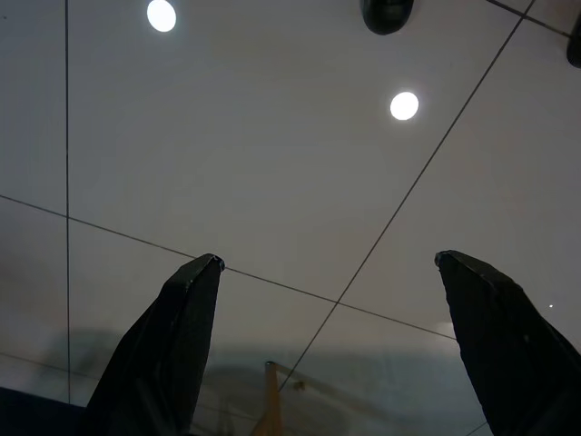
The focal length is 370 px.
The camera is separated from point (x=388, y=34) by 510 mm.
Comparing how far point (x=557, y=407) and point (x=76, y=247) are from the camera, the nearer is point (x=557, y=407).
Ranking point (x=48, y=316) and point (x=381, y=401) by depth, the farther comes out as point (x=381, y=401).
